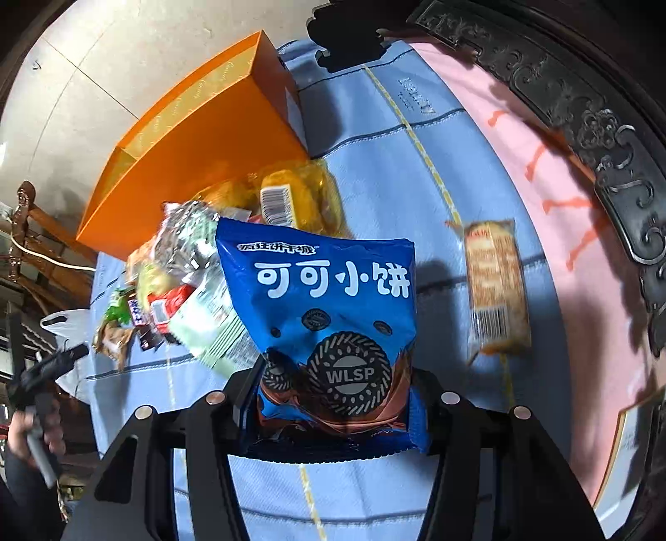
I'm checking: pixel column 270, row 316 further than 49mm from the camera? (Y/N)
Y.
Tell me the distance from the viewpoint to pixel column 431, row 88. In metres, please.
Around 0.218m.
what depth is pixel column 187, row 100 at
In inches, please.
Around 11.2in.
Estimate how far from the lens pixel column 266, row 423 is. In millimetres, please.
Around 77mm.
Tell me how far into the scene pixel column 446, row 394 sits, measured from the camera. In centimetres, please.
Around 7.6cm.
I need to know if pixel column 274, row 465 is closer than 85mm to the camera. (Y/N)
N.
